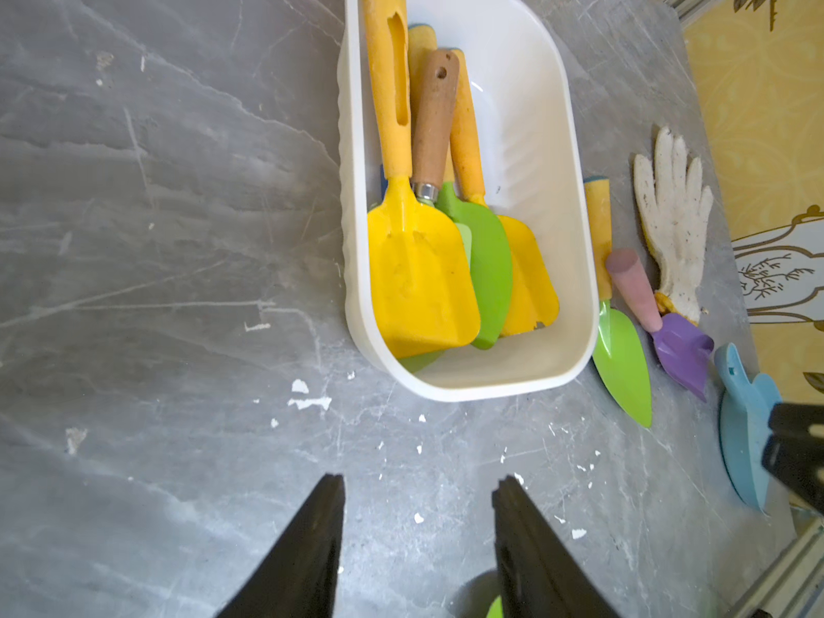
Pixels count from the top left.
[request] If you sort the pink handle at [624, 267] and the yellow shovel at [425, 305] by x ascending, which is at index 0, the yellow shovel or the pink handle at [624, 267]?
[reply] the yellow shovel
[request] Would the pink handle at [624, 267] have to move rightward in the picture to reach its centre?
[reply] no
